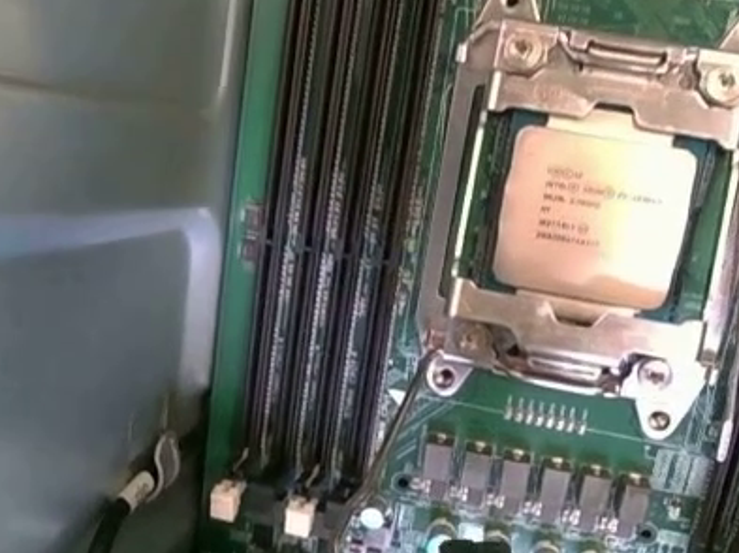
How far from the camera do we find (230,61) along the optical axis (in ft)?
0.622

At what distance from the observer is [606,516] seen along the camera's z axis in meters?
0.188

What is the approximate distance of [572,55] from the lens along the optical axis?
0.173 metres

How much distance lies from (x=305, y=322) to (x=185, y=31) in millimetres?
75

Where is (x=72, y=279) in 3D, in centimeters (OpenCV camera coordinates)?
(-5.7, 0.1, 14.5)

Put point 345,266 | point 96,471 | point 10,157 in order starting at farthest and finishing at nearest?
point 345,266 → point 96,471 → point 10,157

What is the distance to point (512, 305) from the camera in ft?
0.590

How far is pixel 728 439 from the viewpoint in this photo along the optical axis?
0.175 meters

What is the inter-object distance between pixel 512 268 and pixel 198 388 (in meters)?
0.094

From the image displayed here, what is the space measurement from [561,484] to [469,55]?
110mm

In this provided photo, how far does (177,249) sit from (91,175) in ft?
0.155

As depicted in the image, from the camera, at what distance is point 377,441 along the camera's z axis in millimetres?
202

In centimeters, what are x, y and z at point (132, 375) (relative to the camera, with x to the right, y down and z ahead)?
(-5.6, 2.4, 17.8)

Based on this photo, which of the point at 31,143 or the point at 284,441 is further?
the point at 284,441

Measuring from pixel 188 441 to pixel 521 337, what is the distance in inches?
3.81

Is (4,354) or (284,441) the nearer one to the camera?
(4,354)

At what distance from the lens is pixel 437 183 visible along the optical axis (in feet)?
0.615

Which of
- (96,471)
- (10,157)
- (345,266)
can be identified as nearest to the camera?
(10,157)

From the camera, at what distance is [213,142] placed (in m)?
0.189

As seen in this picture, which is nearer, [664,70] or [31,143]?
[31,143]

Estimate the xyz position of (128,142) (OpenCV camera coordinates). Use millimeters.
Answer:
(-48, -27, 153)

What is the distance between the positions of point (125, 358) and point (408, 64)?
9.7cm

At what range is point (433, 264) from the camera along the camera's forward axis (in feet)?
0.618
